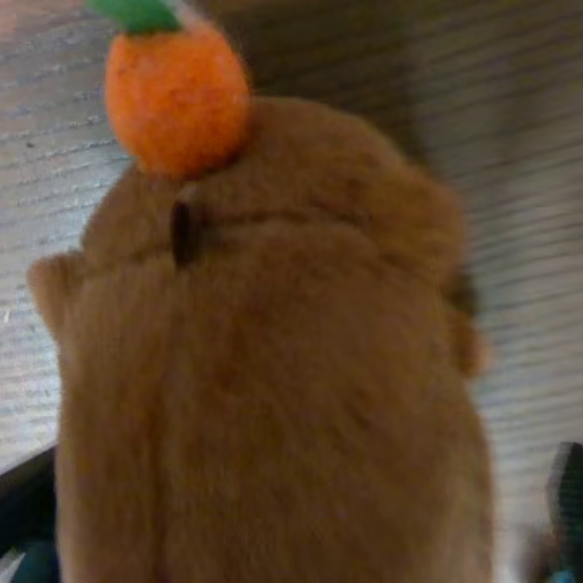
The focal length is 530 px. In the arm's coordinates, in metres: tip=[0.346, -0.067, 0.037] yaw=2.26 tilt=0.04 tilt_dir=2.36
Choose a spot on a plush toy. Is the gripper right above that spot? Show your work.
Plush toy: pixel (274, 452)
Spot straight below the gripper: (315, 341)
Gap right in the picture ≈ -0.007 m
Gap up in the picture ≈ 0.028 m, ignoring height (the point only appears below the landing spot because of the viewpoint)
Picture right, in the arm's axes = (cos(yaw), sin(yaw)) = (cos(2.26), sin(2.26)) = (-0.636, 0.772)
Picture up, in the arm's axes = (-sin(yaw), cos(yaw)) = (-0.772, -0.636)
Move = gap right * picture right + gap up * picture up = -0.007 * (-0.636, 0.772) + 0.028 * (-0.772, -0.636) = (-0.017, -0.023) m
New position = tip + move = (0.346, -0.067) + (-0.017, -0.023) = (0.329, -0.090) m
Length of the move = sqrt((-0.017)^2 + (-0.023)^2) = 0.029 m
Lined up (within 0.02 m)? 0.029 >= 0.02, so no
